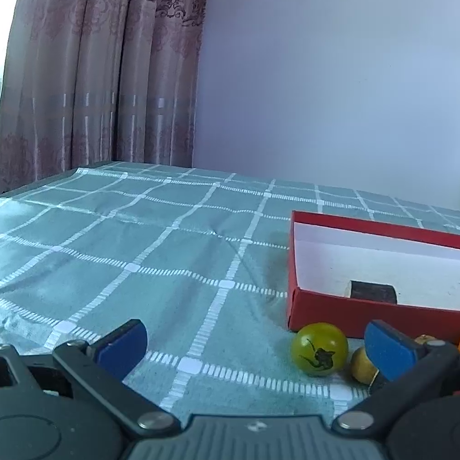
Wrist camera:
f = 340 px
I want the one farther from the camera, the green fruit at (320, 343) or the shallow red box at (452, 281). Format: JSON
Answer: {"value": "shallow red box"}
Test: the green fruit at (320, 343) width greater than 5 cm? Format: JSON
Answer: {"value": false}
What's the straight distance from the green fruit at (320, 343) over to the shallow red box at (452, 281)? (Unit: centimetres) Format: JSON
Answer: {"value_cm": 23.1}
